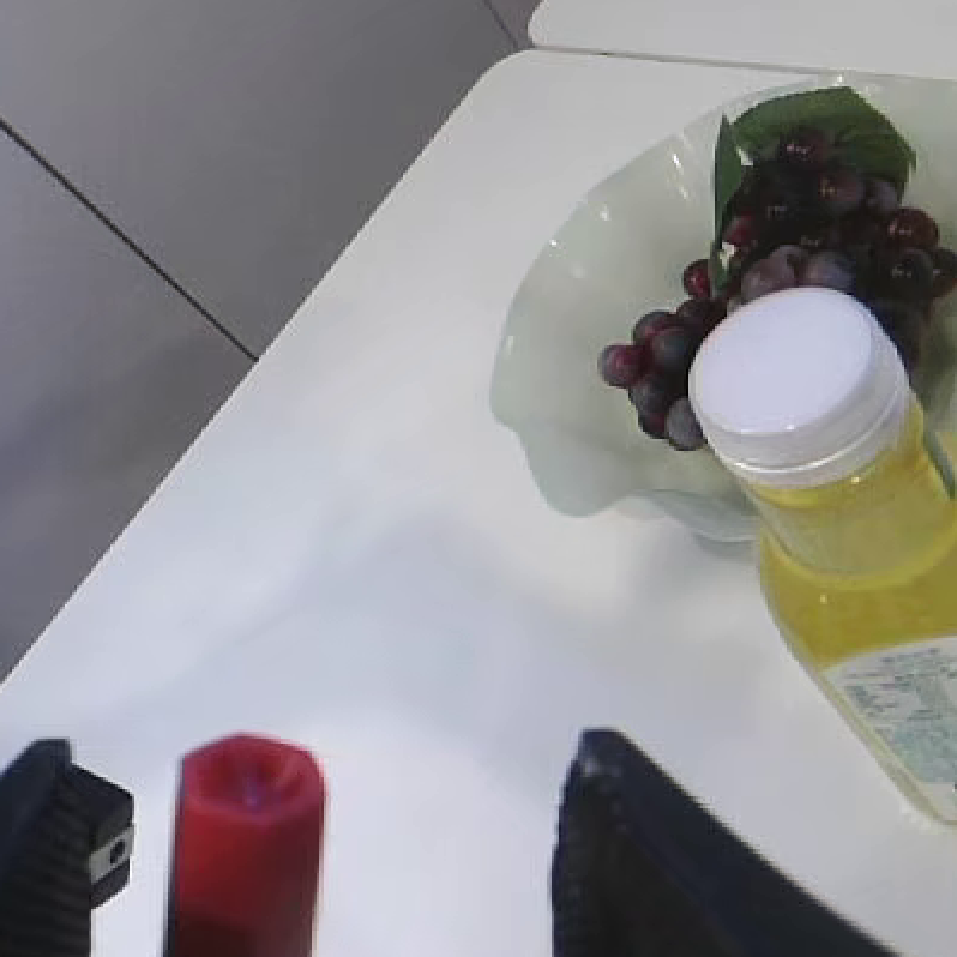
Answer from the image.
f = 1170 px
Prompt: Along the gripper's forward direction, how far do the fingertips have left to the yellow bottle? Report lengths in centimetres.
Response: Something like 14.1cm.

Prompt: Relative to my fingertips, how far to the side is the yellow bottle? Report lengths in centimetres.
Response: I'd say 13.9cm to the right.

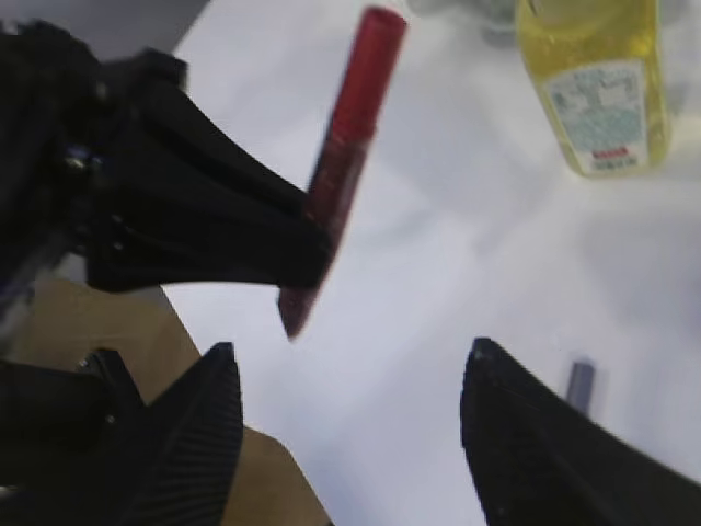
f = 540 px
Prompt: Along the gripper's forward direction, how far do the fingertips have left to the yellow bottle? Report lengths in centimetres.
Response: Something like 15.6cm.

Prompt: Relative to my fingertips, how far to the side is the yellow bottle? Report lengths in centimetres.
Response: I'd say 11.2cm to the right.

